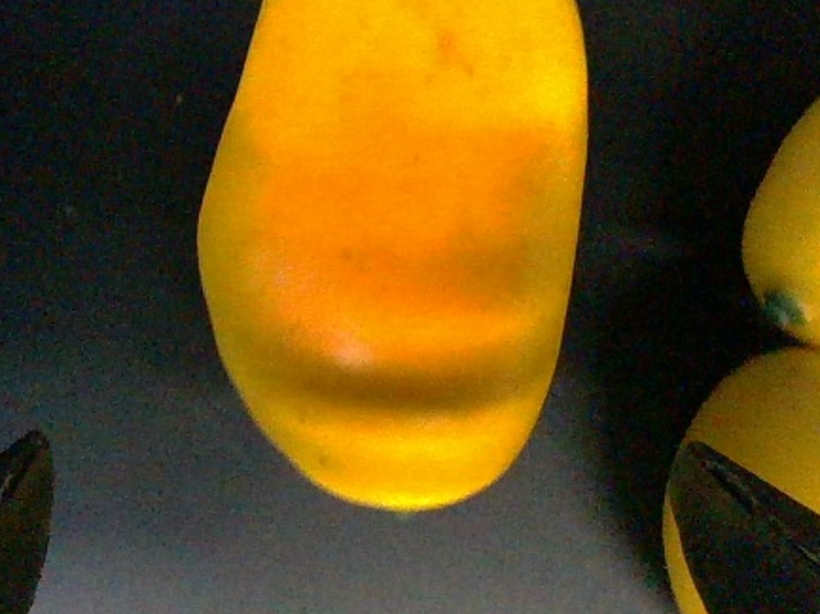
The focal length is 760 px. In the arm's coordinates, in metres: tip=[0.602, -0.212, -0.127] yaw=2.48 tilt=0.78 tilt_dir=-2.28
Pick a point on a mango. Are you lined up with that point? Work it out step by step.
Mango: pixel (394, 173)
Going straight down, the gripper lands at: (348, 467)
Gap right in the image ≈ 0.006 m
Gap up in the image ≈ 0.041 m
Image right, in the arm's axes = (cos(yaw), sin(yaw)) = (cos(2.48), sin(2.48)) = (-0.789, 0.614)
Image up, in the arm's axes = (-sin(yaw), cos(yaw)) = (-0.614, -0.789)
Move = gap right * image right + gap up * image up = 0.006 * (-0.789, 0.614) + 0.041 * (-0.614, -0.789) = (-0.030, -0.029) m
New position = tip + move = (0.602, -0.212) + (-0.030, -0.029) = (0.572, -0.241) m
Length of the move = sqrt((-0.030)^2 + (-0.029)^2) = 0.042 m
Lined up (within 0.02 m)? 0.042 >= 0.02, so no
